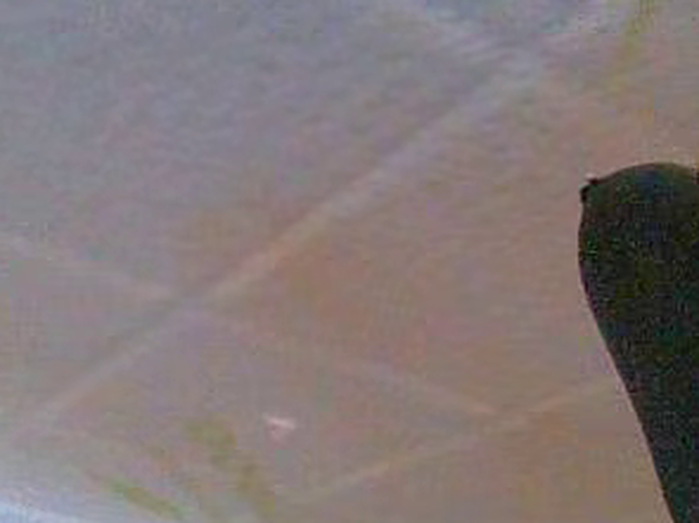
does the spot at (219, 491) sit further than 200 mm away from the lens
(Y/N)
Y

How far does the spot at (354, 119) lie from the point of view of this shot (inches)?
about 6.3 in

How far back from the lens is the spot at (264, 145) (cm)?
about 16.6 cm

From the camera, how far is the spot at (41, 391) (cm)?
about 26.6 cm

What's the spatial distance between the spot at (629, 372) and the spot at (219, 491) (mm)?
about 269 mm

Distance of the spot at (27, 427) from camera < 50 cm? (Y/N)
Y

